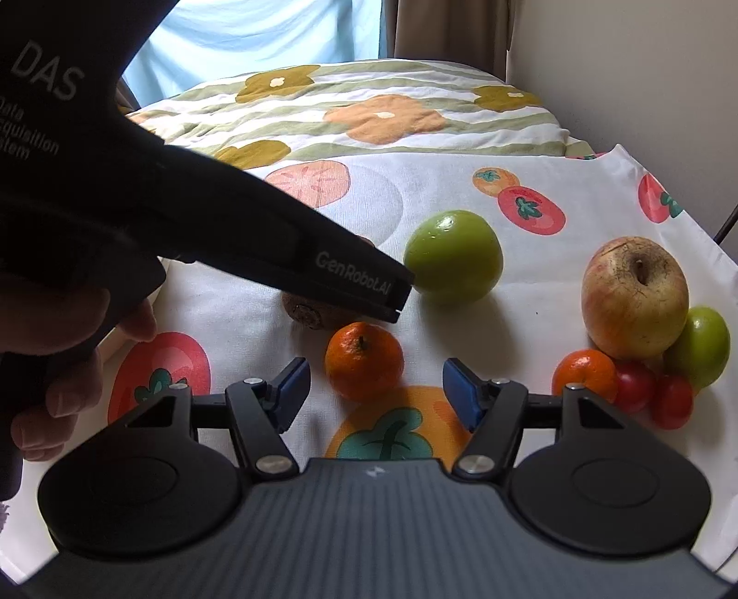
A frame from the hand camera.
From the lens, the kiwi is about 177 millimetres away.
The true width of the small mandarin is 38 millimetres.
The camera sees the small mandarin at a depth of 153 millimetres.
